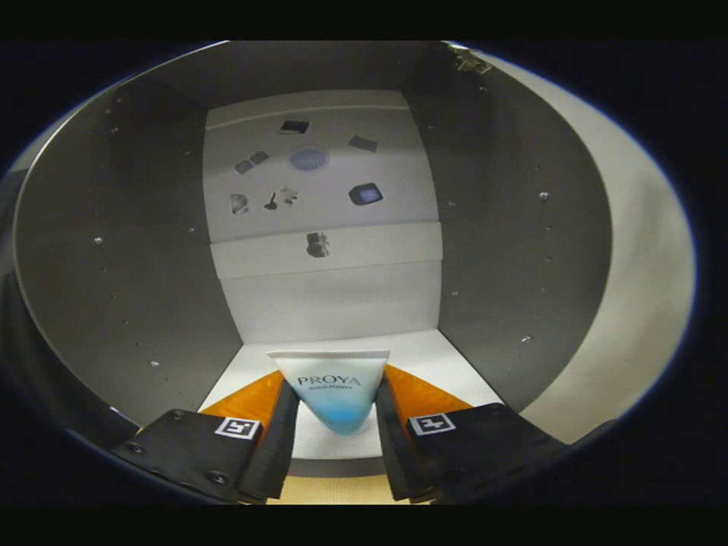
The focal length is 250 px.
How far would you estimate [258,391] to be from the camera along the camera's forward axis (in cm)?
10.2

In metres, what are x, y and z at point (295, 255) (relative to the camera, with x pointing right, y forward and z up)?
(-0.102, 0.359, 0.030)

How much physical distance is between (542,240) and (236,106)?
18.19 inches

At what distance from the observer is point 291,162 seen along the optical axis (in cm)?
32.1

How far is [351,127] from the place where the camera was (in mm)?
315

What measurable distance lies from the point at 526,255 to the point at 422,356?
0.237m

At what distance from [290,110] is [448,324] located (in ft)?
1.526

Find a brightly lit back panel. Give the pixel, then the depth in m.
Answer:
[328, 288], 0.380 m

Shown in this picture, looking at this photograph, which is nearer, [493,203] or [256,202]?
[493,203]

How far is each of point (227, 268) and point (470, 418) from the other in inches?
15.21

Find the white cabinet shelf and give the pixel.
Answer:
(434, 359)

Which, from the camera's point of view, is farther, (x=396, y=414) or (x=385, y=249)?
(x=385, y=249)

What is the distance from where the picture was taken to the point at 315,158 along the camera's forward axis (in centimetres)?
32.3

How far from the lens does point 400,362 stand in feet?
1.119

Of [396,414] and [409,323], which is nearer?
[396,414]

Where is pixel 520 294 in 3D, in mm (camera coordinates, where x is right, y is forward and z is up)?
(148, 200, -21)

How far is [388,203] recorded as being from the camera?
35.3 centimetres

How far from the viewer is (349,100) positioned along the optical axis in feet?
0.987

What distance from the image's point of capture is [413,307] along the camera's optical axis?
1.330 ft

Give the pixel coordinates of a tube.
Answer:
[334, 390]
